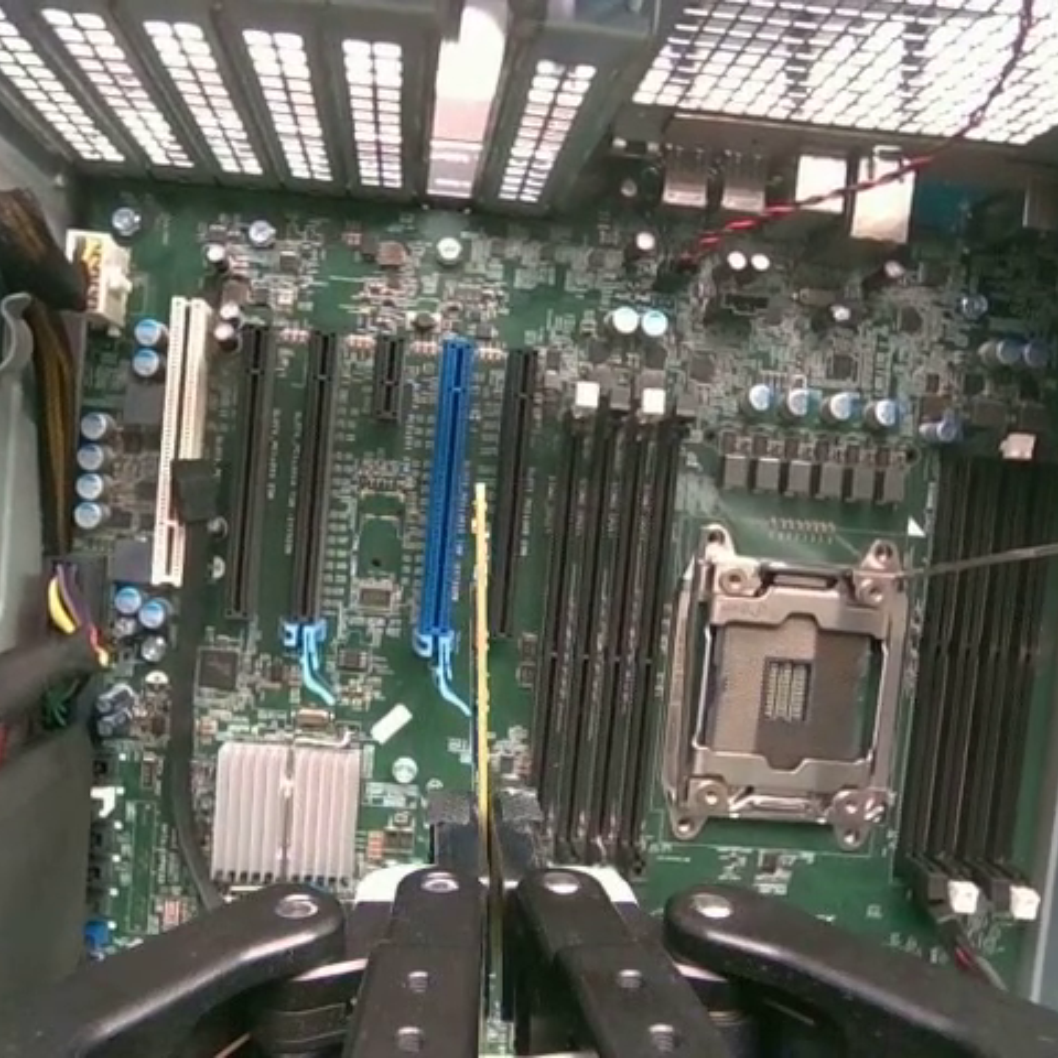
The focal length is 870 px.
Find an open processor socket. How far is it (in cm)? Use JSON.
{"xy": [785, 686], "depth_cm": 27.9}
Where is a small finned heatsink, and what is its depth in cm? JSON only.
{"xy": [285, 814], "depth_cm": 27.1}
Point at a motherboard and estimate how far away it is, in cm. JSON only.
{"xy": [380, 574], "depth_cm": 27.6}
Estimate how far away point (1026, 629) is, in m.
0.279
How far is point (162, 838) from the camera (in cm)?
27.7
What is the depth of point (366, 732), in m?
0.278
